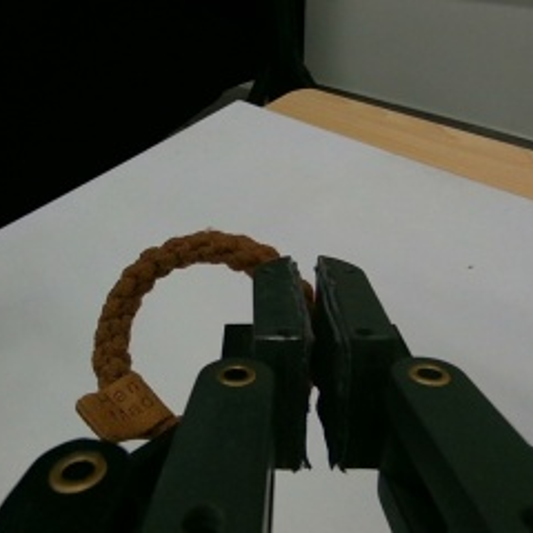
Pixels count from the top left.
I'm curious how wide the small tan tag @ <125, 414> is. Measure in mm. roughly 11 mm
